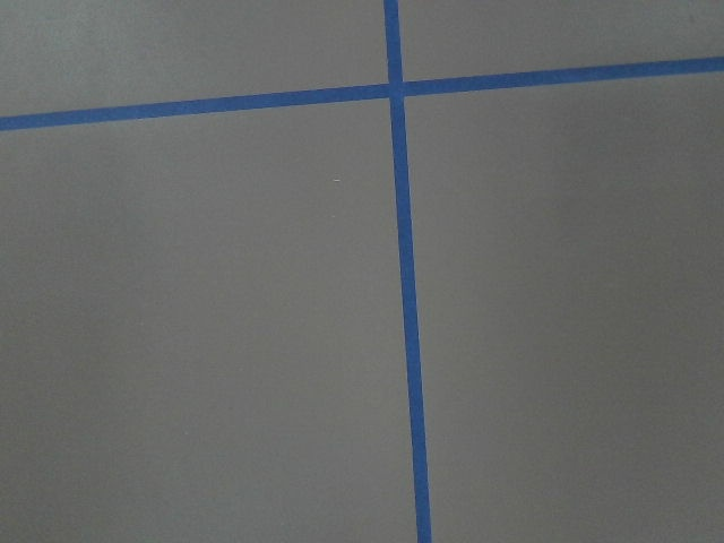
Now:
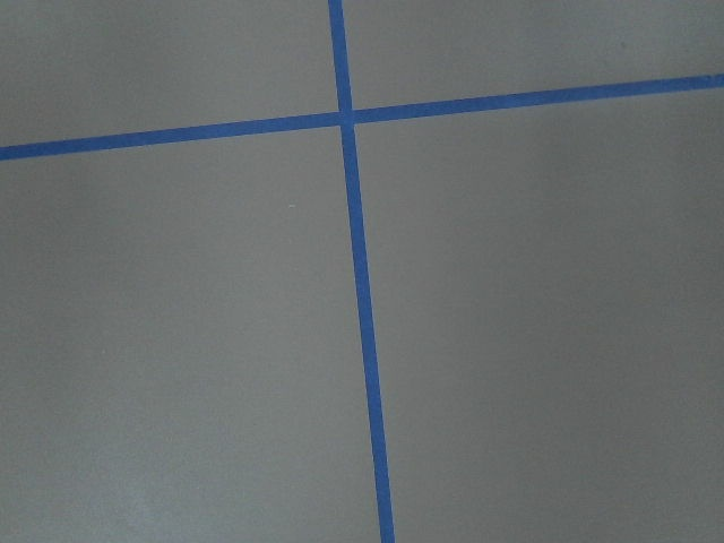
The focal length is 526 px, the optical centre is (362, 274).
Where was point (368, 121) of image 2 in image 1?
[419, 94]
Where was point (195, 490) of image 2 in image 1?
[227, 474]
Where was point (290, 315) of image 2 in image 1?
[330, 295]
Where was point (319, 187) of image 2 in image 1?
[365, 162]
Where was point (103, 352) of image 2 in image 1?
[136, 329]
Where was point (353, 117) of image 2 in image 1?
[403, 89]
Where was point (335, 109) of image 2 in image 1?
[384, 80]
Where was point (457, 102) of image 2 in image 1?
[513, 75]
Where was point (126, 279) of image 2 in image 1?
[161, 254]
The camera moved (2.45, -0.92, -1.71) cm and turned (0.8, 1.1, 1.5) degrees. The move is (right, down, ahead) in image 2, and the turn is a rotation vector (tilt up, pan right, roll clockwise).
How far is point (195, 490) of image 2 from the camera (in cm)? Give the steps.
Same point in image 1: (227, 474)
Lens distortion: small
Corrected for the turn = (227, 474) rotated by (-0.8, -1.1, -1.5) degrees = (221, 487)
Shift in x = 221 − 195 = 26 px
Pixels from centre = 221 − 362 = -141 px
Depth = (focal length × move right − pixels from centre × move ahead) / shift = (526 × 2.45 − (-141) × (-1.71)) / 26 = (1288.7 − 241.11) / 26 = 1047.59 / 26 = 40.3 cm
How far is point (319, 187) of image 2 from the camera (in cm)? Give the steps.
Same point in image 1: (365, 162)
Lens distortion: small
Corrected for the turn = (365, 162) rotated by (-0.8, -1.1, -1.5) degrees = (352, 170)
Shift in x = 352 − 319 = 33 px
Pixels from centre = 352 − 362 = -10 px
Depth = (focal length × move right − pixels from centre × move ahead) / shift = (526 × 2.45 − (-10) × (-1.71)) / 33 = (1288.7 − 17.1) / 33 = 1271.6 / 33 = 38.5 cm
